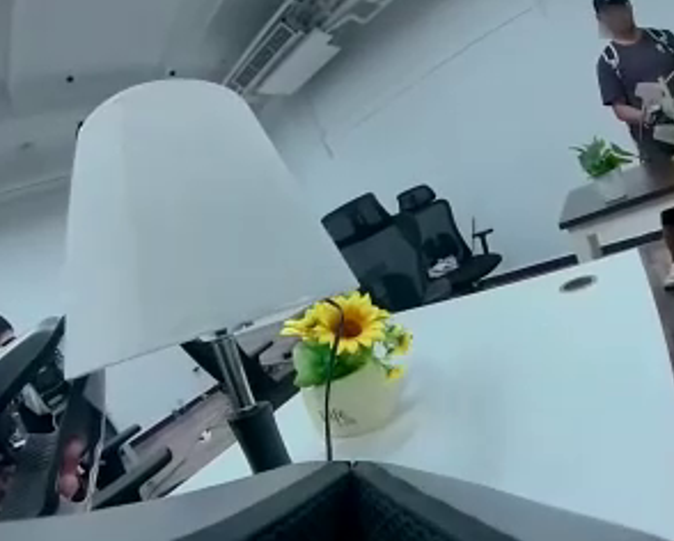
Q1. Work out how far the spot at (x=393, y=97) is from the camera's viewpoint. Report lengths in metres. Roughly is fine.
A1. The spot at (x=393, y=97) sits about 3.3 m away.

Q2. Estimate how far from the lens the spot at (x=537, y=333) is. Report lengths in metres. Roughly is fine.
A2. Roughly 0.4 m from the viewpoint.

Q3. Depth to the spot at (x=69, y=99), please. Report lengths in metres. Roughly is fine.
A3. About 2.7 m from the camera.

Q4. Which is nearer to us in this shot, the spot at (x=296, y=99) or the spot at (x=661, y=269)?
A4. It's the spot at (x=661, y=269).

Q5. what is distance of the spot at (x=170, y=418) to the camera
Report lengths in metres. Roughly is fine.
A5. About 3.8 m from the camera.

Q6. Estimate depth: the spot at (x=145, y=49). Report lengths in metres. Roughly is fine.
A6. It's about 2.8 m away.

Q7. Give an estimate of the distance between the spot at (x=145, y=49) and the spot at (x=537, y=333). Report lengths in metres. Roughly is fine.
A7. Roughly 3.9 m.

